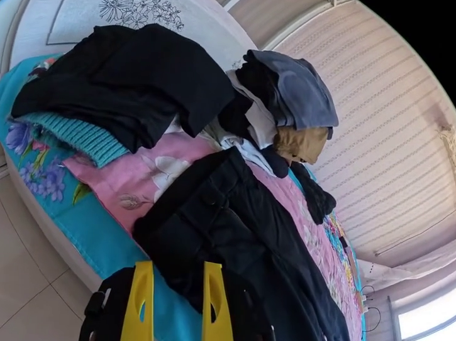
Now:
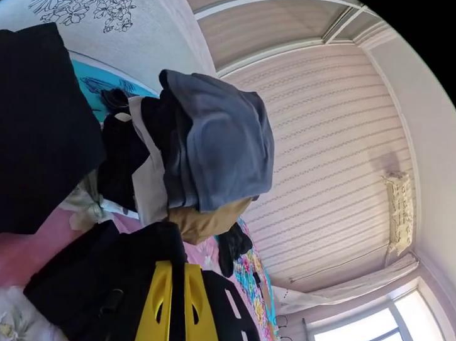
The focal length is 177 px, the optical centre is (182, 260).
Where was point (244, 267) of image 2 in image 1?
[331, 229]
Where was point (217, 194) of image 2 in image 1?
[304, 117]
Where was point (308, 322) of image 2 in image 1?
[393, 300]
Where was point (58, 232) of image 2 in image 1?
[202, 145]
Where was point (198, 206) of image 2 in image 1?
[295, 124]
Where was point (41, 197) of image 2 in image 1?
[207, 107]
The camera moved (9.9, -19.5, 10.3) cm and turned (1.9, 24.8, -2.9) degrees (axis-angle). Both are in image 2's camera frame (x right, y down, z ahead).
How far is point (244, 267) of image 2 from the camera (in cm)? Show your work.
In image 1: (331, 229)
Lens distortion: too large to triangulate
Depth ~ 119.5 cm
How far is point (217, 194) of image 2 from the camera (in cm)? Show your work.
In image 1: (304, 117)
Lens distortion: too large to triangulate
Depth ~ 25.7 cm
